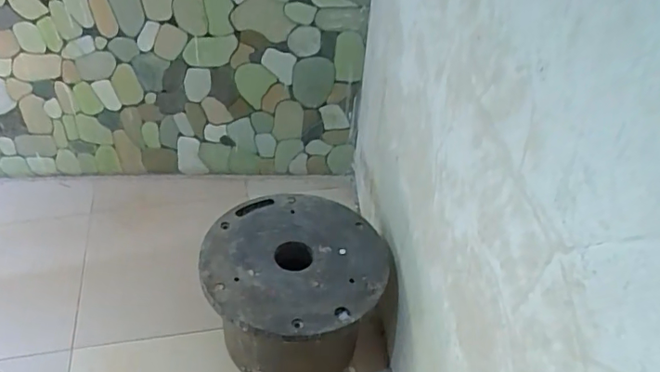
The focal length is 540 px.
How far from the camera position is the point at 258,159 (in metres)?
2.183

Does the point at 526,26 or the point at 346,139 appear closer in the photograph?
the point at 526,26

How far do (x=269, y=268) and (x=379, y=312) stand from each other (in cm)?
39.4

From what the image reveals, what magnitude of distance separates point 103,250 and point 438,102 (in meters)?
1.350

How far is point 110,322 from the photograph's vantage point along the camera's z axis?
1.601 metres

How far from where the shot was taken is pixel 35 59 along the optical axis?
1763 mm

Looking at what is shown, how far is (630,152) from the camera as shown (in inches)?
21.12

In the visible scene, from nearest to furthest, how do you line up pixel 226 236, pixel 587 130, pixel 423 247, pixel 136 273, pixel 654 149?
pixel 654 149 → pixel 587 130 → pixel 423 247 → pixel 226 236 → pixel 136 273

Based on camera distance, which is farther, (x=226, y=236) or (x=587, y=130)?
(x=226, y=236)

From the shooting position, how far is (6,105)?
1.868m

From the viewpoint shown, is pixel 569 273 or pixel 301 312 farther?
pixel 301 312

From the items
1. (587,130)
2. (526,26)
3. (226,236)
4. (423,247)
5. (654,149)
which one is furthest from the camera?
(226,236)

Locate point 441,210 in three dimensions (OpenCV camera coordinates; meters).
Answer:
(0.221, 0.050, 1.109)

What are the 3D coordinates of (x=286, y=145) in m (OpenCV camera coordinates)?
(-0.179, -0.162, 2.159)

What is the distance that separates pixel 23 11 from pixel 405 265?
140.3 cm

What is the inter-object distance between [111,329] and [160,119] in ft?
2.727

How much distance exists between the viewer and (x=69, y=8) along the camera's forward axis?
1658 mm

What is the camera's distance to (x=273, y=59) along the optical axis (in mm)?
1963

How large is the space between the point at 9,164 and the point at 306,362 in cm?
148.2

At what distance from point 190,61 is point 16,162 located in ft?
2.787

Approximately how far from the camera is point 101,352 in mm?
1514

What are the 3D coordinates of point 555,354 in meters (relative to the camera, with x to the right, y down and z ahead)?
(0.264, 0.200, 0.662)

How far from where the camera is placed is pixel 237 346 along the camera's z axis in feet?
4.799
